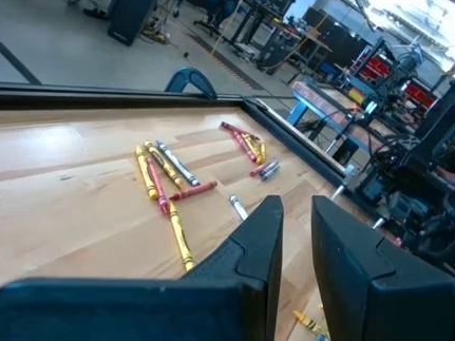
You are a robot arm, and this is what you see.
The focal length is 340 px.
(1) The grey crayon at (x=175, y=162) needs to end up where the yellow crayon at (x=150, y=184) is; how far left/right, up/down and forward/back should it go by the camera's axes? Measure in centimetres. Positive means right and up and forward.
Solution: [-1.2, -2.4, -6.1]
(2) Determine whether the gripper lies to the right or left of the red paper-wrapped crayon at (x=194, y=191) in image coordinates.
Solution: right
